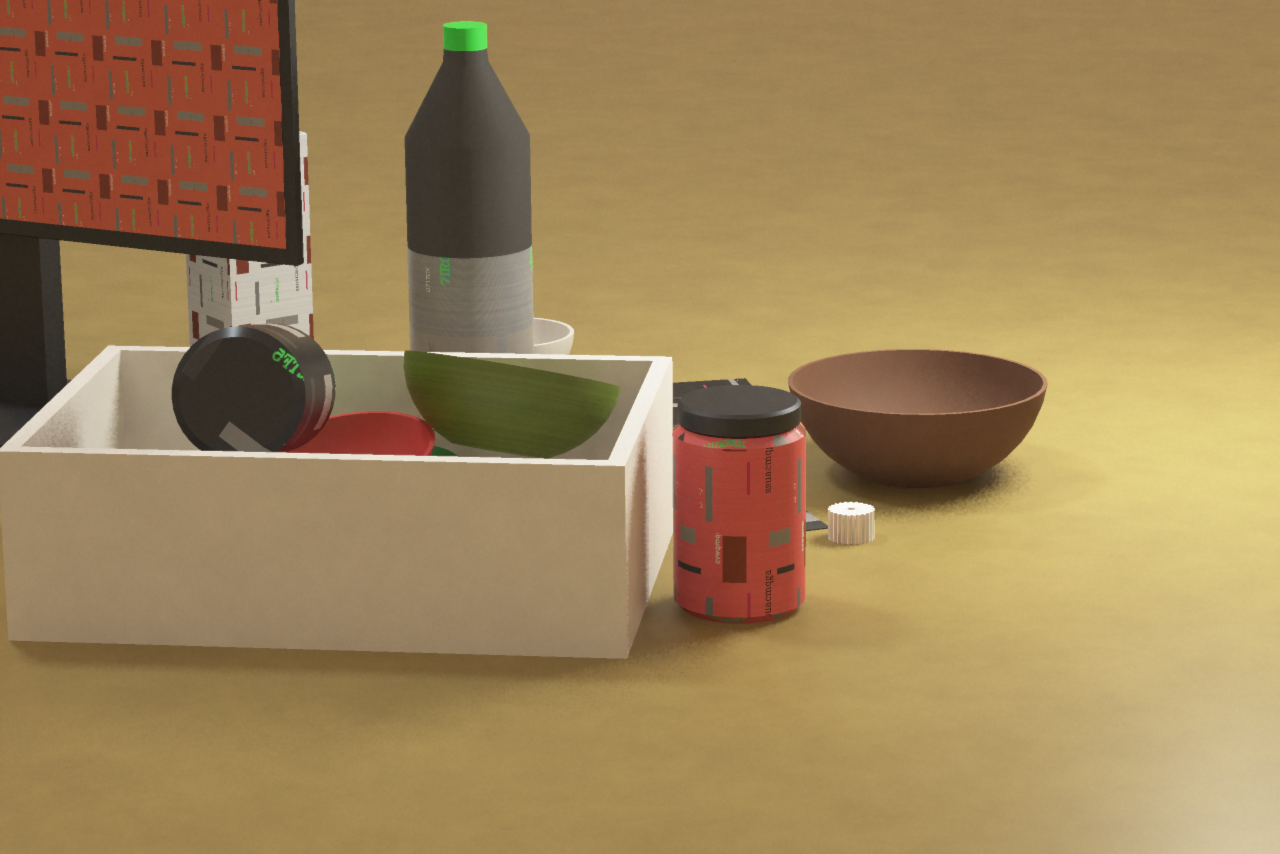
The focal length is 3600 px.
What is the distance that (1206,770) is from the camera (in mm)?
1965

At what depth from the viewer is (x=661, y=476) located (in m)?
2.321

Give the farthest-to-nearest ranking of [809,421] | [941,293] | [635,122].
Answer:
[635,122], [941,293], [809,421]

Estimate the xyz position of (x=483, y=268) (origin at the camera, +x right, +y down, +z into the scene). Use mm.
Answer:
(-109, -110, 2503)

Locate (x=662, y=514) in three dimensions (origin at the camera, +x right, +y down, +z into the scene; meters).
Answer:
(0.015, 0.057, 2.332)

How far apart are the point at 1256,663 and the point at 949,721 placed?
0.212 m

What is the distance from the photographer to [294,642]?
2.175 meters

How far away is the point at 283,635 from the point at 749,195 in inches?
53.68

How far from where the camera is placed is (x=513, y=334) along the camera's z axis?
8.291 ft

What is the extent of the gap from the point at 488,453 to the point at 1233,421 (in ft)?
1.966

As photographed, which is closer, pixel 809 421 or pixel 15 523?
pixel 15 523

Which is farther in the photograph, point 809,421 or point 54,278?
point 54,278

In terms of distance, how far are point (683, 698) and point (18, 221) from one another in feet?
2.610

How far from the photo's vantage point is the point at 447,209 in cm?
249.3

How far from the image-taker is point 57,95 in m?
2.595

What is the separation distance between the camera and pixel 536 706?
207.4cm

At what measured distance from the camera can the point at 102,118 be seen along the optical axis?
2.582 m
